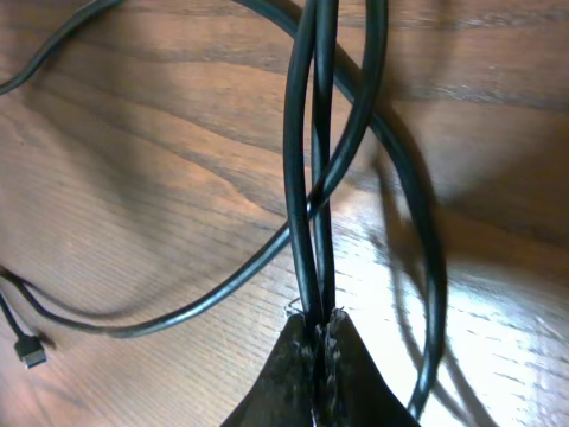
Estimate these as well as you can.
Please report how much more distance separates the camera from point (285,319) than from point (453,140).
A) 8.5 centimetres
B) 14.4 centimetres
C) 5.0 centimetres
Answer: C)
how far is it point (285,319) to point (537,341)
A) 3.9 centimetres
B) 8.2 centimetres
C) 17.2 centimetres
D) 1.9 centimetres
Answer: B)
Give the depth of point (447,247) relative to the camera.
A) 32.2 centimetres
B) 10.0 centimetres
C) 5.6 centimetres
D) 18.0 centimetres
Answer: B)
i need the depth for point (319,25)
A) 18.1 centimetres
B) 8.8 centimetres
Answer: B)
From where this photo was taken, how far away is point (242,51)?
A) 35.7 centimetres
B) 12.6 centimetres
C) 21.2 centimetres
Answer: B)
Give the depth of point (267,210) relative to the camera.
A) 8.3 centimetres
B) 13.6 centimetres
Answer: B)
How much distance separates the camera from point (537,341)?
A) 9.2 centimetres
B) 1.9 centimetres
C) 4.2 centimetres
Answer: A)
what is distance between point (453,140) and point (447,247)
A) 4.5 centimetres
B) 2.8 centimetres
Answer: B)
